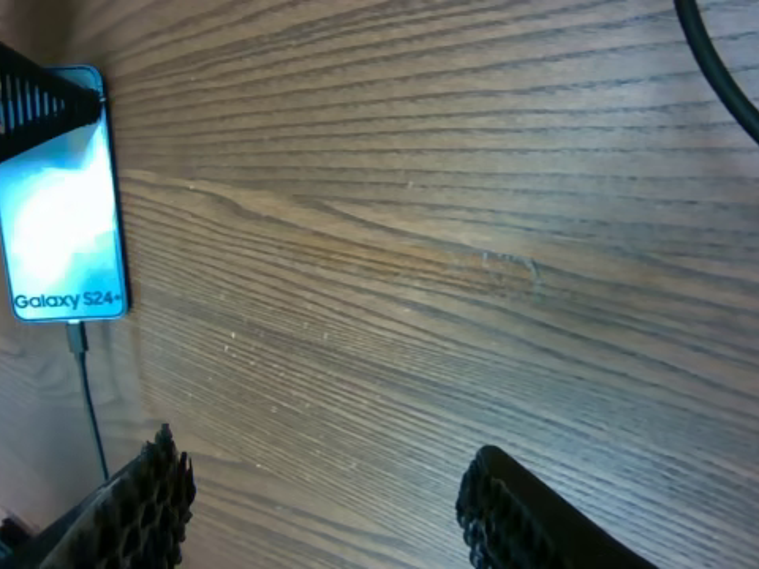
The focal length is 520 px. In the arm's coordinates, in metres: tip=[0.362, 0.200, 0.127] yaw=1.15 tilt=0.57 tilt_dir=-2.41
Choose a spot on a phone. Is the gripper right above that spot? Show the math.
Phone: pixel (56, 182)
Where the gripper would land: (510, 309)
Offset right in the picture ≈ -0.284 m
Offset up in the picture ≈ 0.048 m
Picture right, in the arm's axes = (cos(yaw), sin(yaw)) = (cos(1.15), sin(1.15)) = (0.408, 0.913)
Picture up, in the arm's axes = (-sin(yaw), cos(yaw)) = (-0.913, 0.408)
Move = offset right · picture right + offset up · picture up = -0.284 · (0.408, 0.913) + 0.048 · (-0.913, 0.408) = (-0.160, -0.240) m
New position = tip + move = (0.362, 0.200) + (-0.160, -0.240) = (0.202, -0.040) m
Length of the move = √((-0.160)² + (-0.240)²) = 0.288 m
Lined up (within 0.02 m)? 0.288 ≥ 0.02, so no
